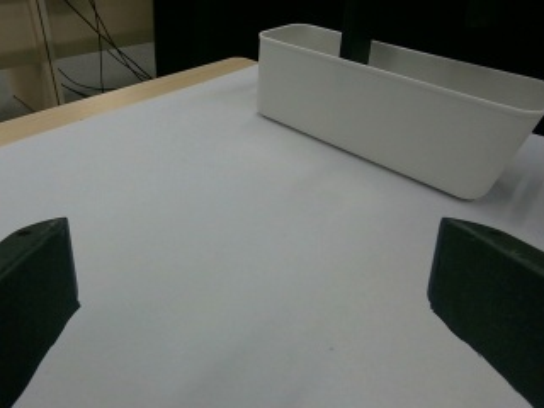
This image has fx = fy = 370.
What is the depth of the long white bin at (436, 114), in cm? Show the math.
Physical size ≈ 25.6 cm
Opposite edges: (259, 81), (521, 143)
Size in pixels = √((521 - 259)² + (143 - 81)²) = 269 px
Distance = focal length × physical size / size in pixels = 370 × 25.6 / 269 = 35.2 cm
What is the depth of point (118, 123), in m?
0.427
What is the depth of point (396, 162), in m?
0.366
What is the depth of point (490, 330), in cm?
7.6
